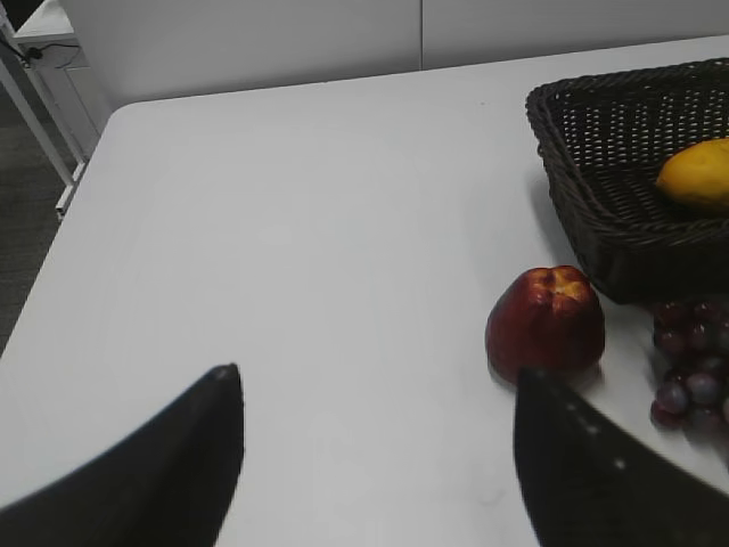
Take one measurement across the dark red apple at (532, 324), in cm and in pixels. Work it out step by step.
True size ~ 7.8 cm
Endpoints: (485, 333), (603, 313)
Size in the image = sqrt((603 - 485)**2 + (333 - 313)**2) = 120 px
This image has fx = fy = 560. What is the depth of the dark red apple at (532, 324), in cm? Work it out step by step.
Distance = focal length * true size / size in the image = 560 * 7.8 / 120 = 36.4 cm
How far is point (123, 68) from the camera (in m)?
0.677
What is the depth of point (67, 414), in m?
0.407
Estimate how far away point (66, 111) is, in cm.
157.6
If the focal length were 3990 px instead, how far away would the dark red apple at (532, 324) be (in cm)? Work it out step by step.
Distance = focal length * true size / size in the image = 3990 * 7.8 / 120 = 259.4 cm
